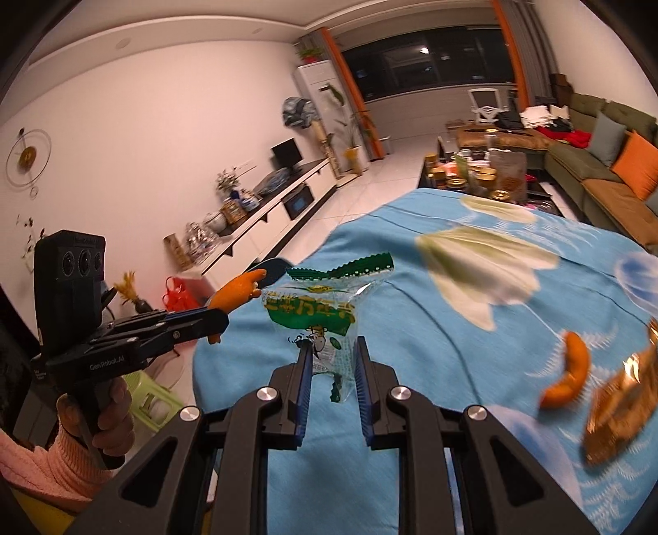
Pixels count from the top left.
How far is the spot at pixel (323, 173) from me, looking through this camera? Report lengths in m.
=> about 2.63 metres
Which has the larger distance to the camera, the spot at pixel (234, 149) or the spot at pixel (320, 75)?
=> the spot at pixel (320, 75)
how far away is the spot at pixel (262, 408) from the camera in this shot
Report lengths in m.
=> about 0.07 metres
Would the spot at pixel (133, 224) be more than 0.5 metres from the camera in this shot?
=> yes
